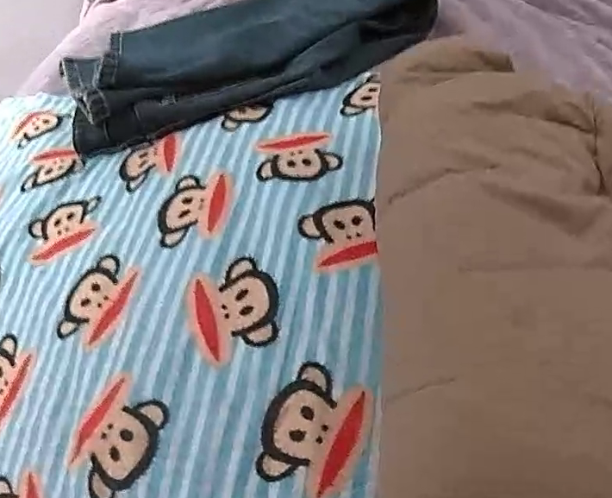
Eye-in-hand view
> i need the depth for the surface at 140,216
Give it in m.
Around 0.472 m
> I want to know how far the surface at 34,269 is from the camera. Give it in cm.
Around 45.2 cm
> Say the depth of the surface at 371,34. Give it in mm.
Around 612 mm
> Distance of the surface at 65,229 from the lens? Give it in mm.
Around 480 mm
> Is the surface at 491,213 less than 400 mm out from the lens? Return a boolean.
True
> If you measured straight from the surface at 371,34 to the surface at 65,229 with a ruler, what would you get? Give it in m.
Around 0.404 m
